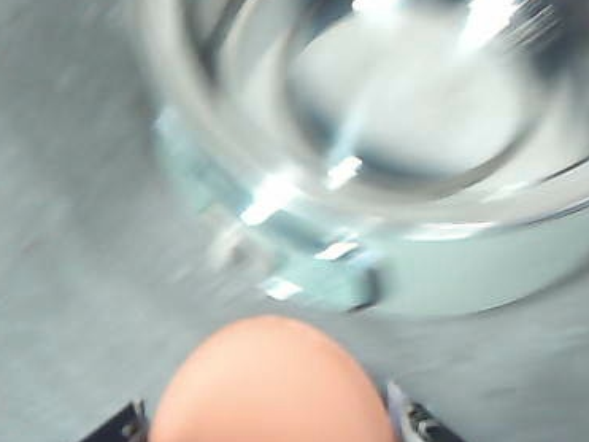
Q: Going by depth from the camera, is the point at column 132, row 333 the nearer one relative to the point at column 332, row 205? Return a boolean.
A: false
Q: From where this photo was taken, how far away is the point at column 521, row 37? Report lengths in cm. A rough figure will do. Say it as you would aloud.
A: thirty-nine centimetres
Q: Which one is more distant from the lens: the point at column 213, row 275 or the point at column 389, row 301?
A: the point at column 213, row 275
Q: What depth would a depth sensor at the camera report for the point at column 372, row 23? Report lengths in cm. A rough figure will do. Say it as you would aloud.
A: forty centimetres
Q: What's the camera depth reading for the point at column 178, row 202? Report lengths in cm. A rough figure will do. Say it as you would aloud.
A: forty-one centimetres
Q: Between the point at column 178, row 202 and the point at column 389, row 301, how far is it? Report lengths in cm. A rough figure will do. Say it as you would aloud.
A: fifteen centimetres
